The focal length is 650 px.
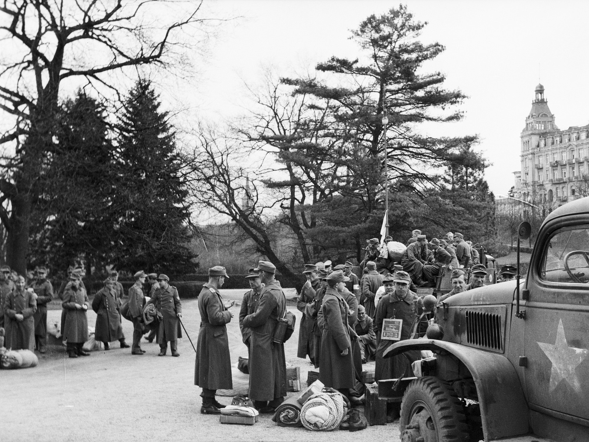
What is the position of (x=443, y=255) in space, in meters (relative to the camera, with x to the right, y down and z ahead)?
(3.72, 0.86, 16.06)

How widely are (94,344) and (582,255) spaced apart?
13.9m

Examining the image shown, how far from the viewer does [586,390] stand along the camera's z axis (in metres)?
4.00

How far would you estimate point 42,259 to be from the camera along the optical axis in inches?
983

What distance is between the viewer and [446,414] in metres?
4.86

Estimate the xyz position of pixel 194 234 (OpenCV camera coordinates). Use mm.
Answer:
(-4176, 575, 26857)

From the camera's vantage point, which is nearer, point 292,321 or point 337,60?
point 292,321

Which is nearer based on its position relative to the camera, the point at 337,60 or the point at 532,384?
the point at 532,384

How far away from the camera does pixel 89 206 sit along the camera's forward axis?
61.9ft

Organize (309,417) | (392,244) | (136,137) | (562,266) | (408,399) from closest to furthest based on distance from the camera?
(562,266)
(408,399)
(309,417)
(392,244)
(136,137)

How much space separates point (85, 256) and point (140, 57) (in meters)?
8.61

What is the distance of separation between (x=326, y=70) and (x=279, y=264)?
1118 cm

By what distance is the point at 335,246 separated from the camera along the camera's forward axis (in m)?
32.0

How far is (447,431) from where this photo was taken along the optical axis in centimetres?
477

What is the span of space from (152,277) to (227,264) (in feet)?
102

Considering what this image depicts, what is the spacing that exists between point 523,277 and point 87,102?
1729 cm

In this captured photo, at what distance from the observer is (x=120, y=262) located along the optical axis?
28933mm

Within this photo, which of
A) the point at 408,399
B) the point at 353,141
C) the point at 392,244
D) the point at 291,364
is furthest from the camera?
the point at 353,141

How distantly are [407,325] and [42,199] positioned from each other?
40.3 feet

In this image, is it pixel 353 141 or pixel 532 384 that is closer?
pixel 532 384

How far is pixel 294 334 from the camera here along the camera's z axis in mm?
18969

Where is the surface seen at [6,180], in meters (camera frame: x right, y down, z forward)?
(-7.43, -1.04, 16.61)

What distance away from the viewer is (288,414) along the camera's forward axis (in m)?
7.78
